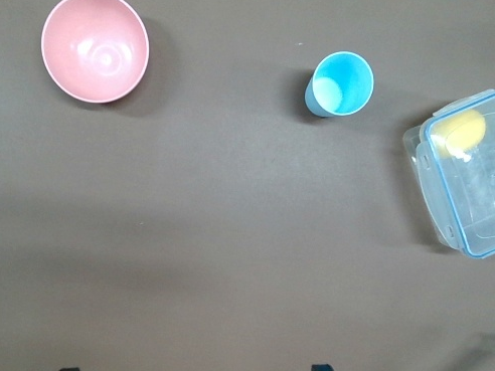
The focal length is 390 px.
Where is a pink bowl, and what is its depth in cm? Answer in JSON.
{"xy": [95, 46], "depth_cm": 52.5}
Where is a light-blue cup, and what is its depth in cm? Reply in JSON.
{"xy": [340, 85], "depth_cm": 54.3}
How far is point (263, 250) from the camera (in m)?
0.58
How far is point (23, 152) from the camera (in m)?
0.55
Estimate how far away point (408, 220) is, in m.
0.58
